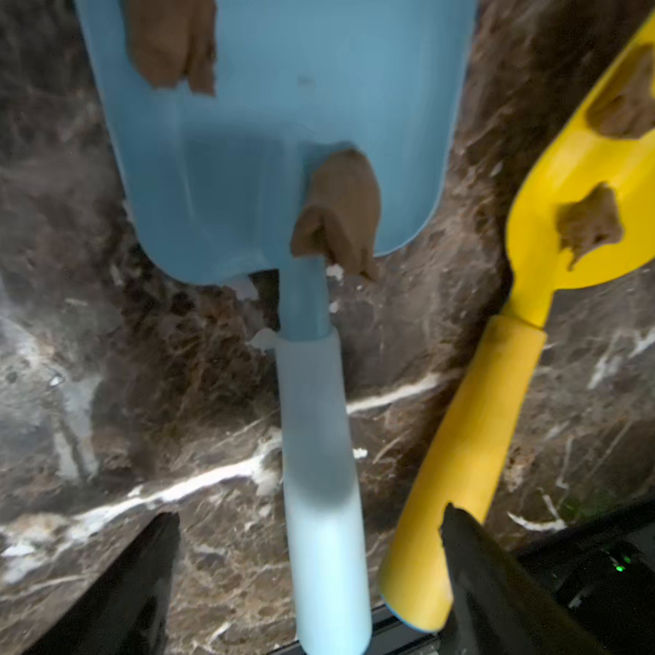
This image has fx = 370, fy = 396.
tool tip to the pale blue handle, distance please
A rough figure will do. Around 0.01m
